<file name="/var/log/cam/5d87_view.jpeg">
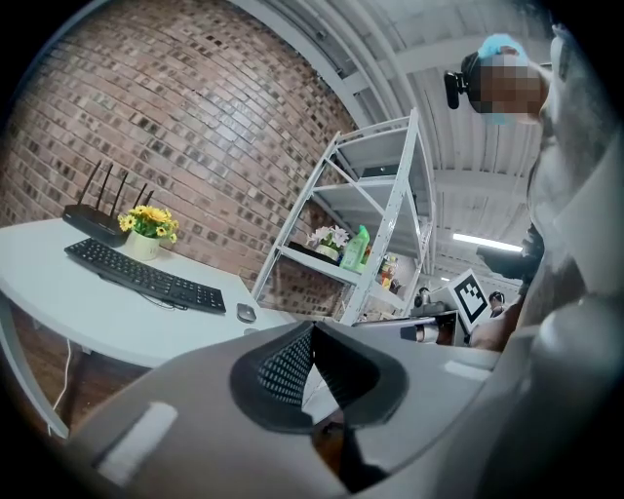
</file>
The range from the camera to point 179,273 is 42.0 cm.
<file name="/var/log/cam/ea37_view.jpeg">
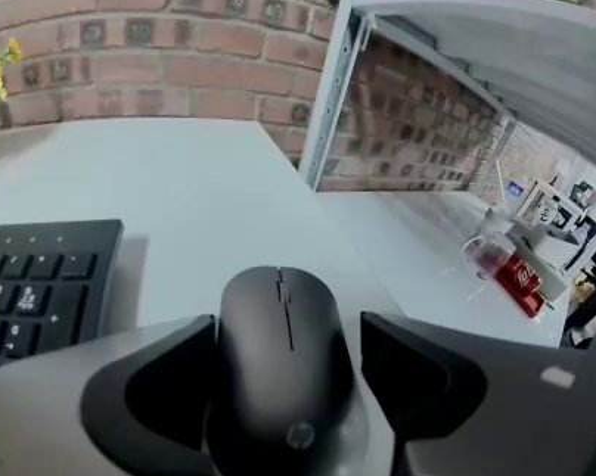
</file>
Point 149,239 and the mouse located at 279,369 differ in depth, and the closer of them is the mouse located at 279,369.
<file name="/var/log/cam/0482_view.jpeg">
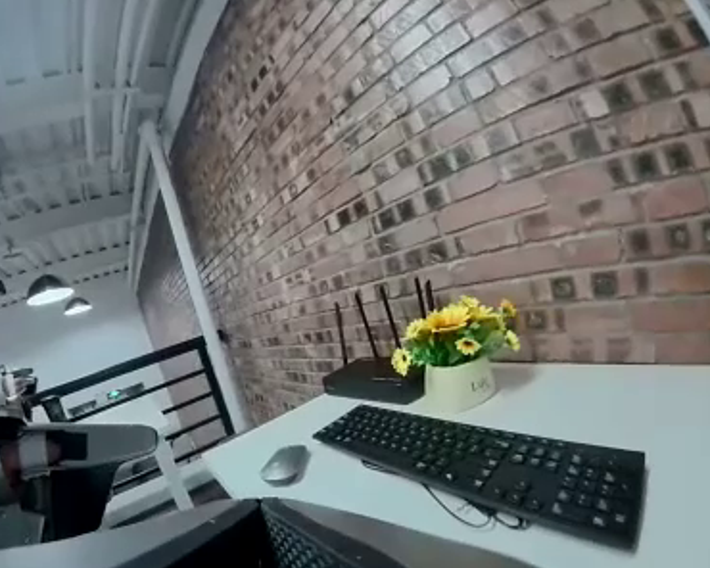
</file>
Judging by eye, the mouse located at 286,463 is 36.8 cm from the camera.
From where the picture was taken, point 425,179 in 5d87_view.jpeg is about 79.2 cm away.
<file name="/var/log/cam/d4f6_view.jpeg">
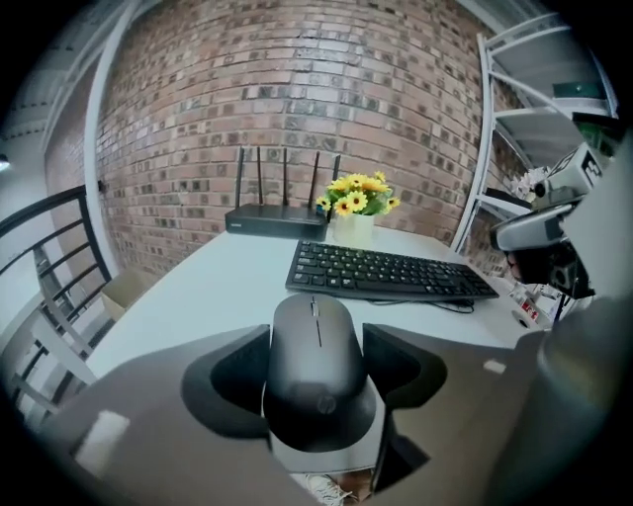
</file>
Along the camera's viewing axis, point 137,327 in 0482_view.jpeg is 386.4 cm out.
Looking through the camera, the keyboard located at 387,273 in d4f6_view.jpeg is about 21.3 cm away.
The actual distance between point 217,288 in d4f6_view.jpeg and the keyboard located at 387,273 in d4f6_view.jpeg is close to 24.5 cm.
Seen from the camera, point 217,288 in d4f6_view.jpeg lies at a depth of 17.6 cm.
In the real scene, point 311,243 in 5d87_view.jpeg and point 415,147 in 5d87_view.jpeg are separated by 81.9 cm, point to point.
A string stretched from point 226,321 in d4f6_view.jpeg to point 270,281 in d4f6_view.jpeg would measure 8.3 cm.
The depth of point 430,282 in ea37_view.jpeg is 38.4 cm.
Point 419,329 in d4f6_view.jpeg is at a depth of 15.6 cm.
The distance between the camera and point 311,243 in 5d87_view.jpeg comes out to 76.5 cm.
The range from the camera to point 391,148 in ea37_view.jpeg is 57.2 cm.
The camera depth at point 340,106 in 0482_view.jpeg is 83.0 cm.
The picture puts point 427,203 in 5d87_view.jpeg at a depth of 97.2 cm.
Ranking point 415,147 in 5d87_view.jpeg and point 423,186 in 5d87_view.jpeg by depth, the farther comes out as point 423,186 in 5d87_view.jpeg.
